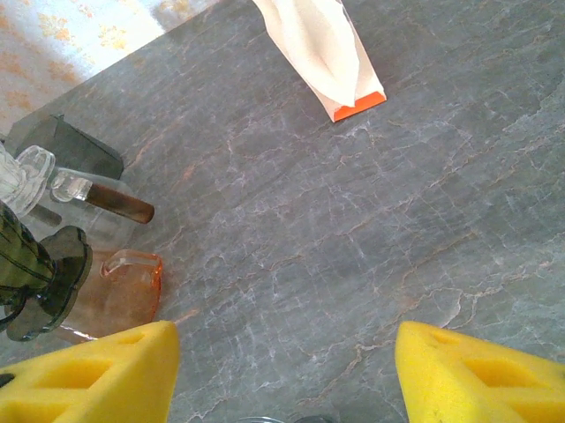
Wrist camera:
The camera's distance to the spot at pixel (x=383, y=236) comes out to 268 mm.
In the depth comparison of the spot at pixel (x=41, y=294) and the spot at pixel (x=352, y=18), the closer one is the spot at pixel (x=41, y=294).
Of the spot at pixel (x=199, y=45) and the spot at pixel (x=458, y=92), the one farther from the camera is the spot at pixel (x=199, y=45).
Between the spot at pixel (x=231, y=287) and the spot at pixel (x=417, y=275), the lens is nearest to the spot at pixel (x=417, y=275).
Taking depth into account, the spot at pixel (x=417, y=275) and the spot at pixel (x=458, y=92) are 164 mm apart.
